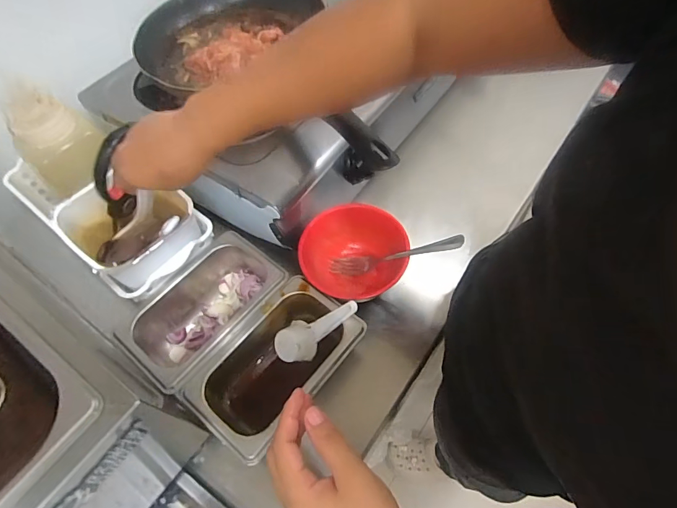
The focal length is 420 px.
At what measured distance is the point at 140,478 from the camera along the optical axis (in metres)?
0.44

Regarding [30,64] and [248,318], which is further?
[30,64]

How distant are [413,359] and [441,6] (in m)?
0.65

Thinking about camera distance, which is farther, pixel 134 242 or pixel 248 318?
pixel 134 242

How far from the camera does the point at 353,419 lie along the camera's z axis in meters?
0.73

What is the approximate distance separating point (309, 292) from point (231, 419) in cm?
15.3

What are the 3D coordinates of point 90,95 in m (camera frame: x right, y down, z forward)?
(-0.335, -0.216, 0.583)

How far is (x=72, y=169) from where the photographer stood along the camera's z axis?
47.2 centimetres

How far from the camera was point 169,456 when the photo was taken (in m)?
0.43

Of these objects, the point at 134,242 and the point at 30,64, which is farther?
the point at 30,64

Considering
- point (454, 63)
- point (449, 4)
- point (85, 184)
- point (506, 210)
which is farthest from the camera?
point (506, 210)

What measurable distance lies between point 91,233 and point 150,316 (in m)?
0.13

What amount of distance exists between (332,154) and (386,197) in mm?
163

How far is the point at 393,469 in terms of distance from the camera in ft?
3.46

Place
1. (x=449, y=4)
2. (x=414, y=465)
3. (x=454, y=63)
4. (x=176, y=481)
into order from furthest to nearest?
(x=414, y=465), (x=176, y=481), (x=454, y=63), (x=449, y=4)

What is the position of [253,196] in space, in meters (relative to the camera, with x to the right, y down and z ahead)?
(-0.093, -0.064, 0.466)

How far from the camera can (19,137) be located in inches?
17.33

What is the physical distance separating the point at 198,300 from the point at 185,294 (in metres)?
0.02

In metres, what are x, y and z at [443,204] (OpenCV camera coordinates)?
(0.155, -0.072, 0.599)

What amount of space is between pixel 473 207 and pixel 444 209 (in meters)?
0.04

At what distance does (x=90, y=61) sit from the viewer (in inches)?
51.76

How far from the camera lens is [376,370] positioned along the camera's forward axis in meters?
0.78

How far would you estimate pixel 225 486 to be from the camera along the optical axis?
0.43 m
